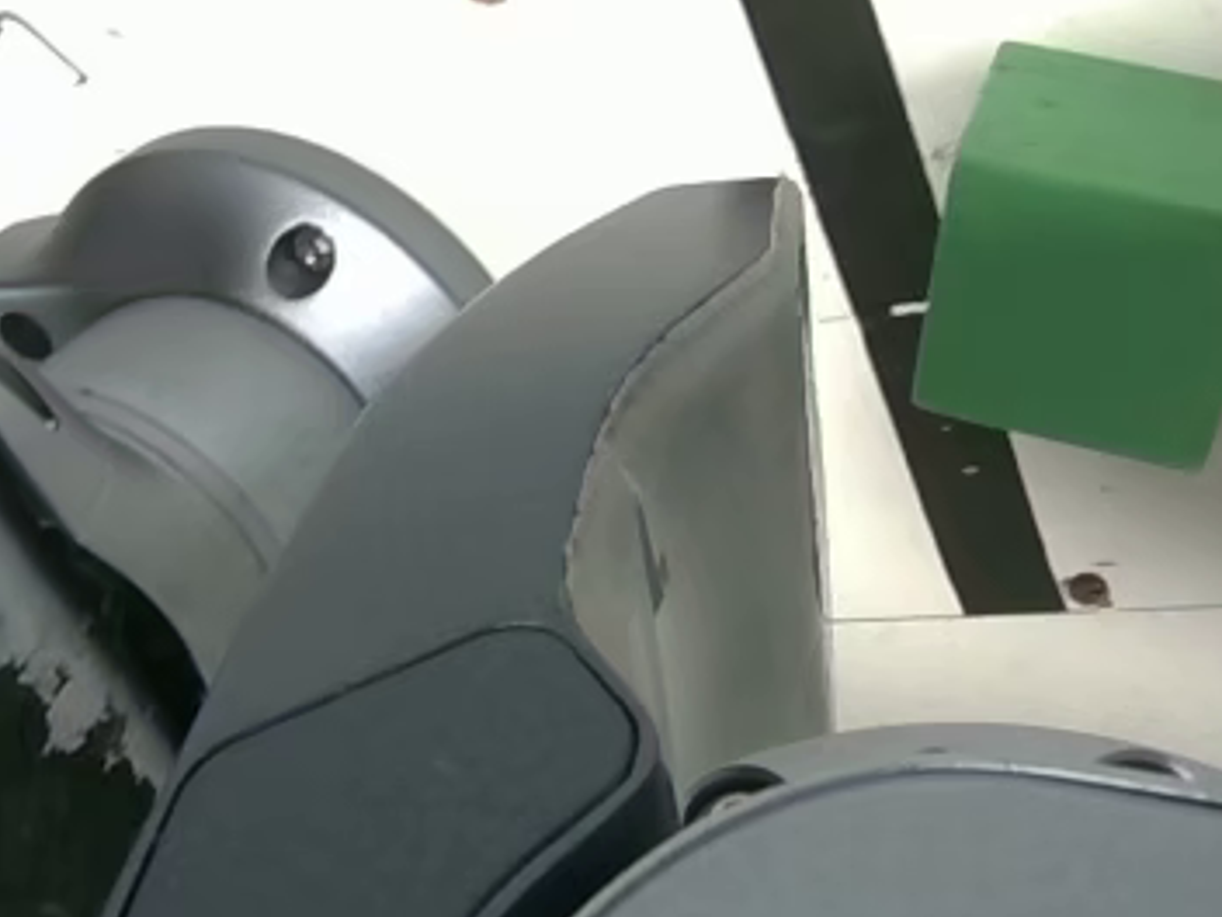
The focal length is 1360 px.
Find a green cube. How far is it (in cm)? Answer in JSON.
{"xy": [1116, 185], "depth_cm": 16.2}
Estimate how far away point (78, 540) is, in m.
0.188
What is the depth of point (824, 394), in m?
0.241
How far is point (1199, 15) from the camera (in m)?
0.187
